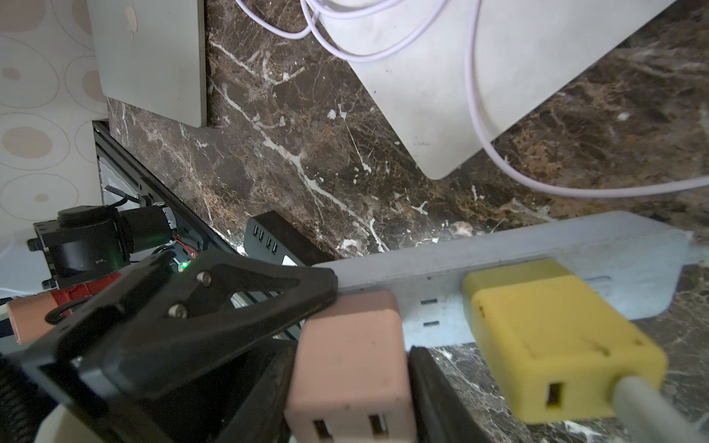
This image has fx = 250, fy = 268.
Seen from the camera, the surface at (x=475, y=67) lies at a depth of 15.3 centimeters.
Seen from the camera, the surface at (x=414, y=296) lies at a depth of 11.7 centimeters.
Seen from the camera, the surface at (x=89, y=406) lies at a depth of 9.1 centimeters.
Seen from the camera, the surface at (x=645, y=270) lies at a depth of 10.8 centimeters.
Seen from the camera, the surface at (x=465, y=47) lies at a depth of 15.2 centimeters.
